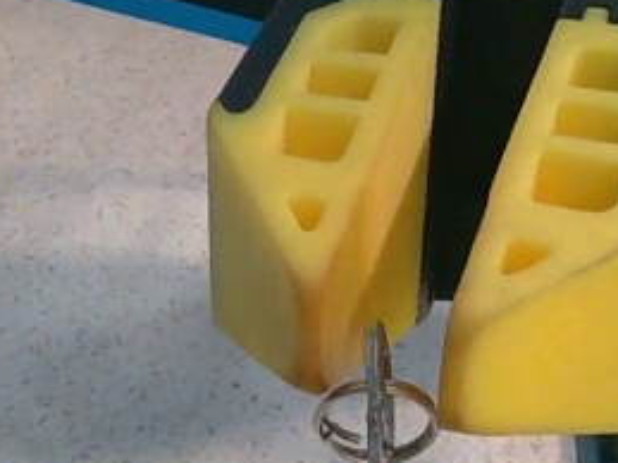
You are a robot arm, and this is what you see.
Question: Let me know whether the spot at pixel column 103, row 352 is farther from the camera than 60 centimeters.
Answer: no

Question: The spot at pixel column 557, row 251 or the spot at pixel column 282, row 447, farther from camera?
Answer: The spot at pixel column 282, row 447 lies farther out.

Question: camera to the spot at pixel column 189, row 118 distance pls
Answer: About 58.6 centimeters from the camera.

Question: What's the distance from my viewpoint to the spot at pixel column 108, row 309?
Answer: It's 43.1 centimeters away.

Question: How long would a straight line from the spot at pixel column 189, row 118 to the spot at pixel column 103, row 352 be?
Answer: I get 21.7 centimeters.

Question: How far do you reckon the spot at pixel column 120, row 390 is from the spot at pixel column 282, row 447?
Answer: It's about 7.2 centimeters.

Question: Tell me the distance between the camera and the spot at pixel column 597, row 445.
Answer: That's 41.3 centimeters.

